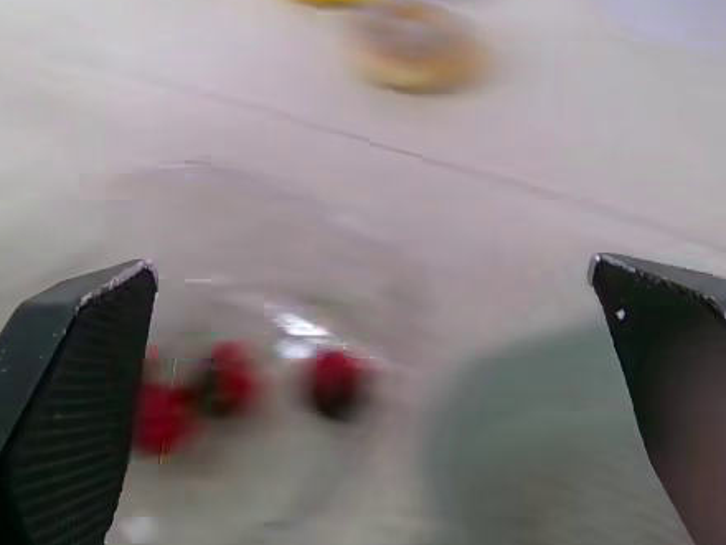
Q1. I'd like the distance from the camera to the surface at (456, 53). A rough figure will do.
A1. The surface at (456, 53) is at a depth of 44 cm.

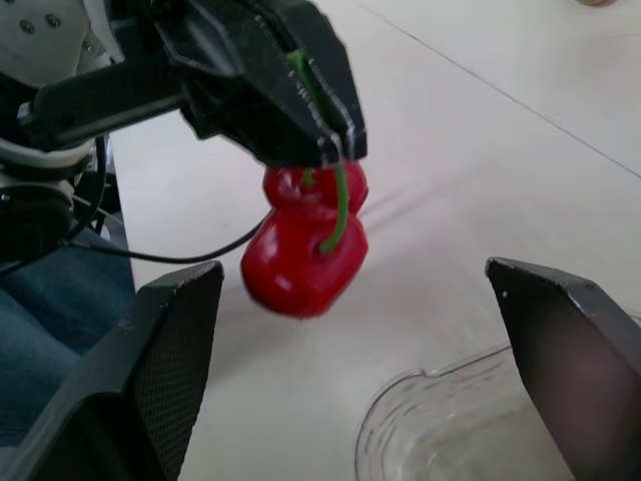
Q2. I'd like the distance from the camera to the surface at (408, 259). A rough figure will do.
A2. The surface at (408, 259) is at a depth of 25 cm.

